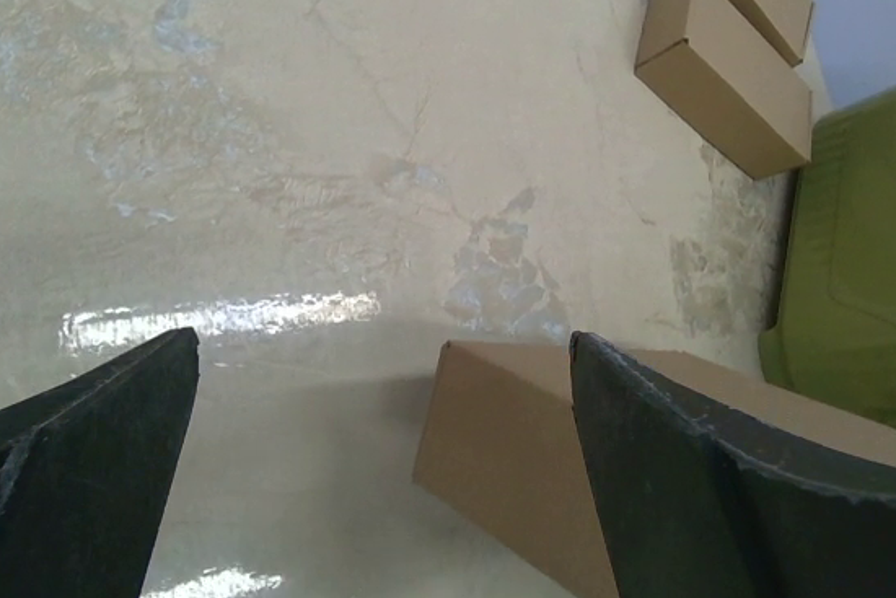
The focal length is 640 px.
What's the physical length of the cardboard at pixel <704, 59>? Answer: around 201 mm
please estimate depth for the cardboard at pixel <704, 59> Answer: I'd estimate 507 mm.
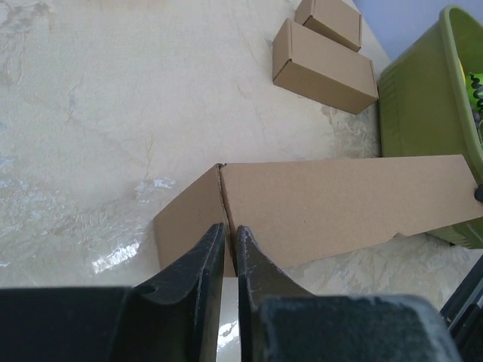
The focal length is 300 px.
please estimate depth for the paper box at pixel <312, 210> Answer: I'd estimate 172 mm.
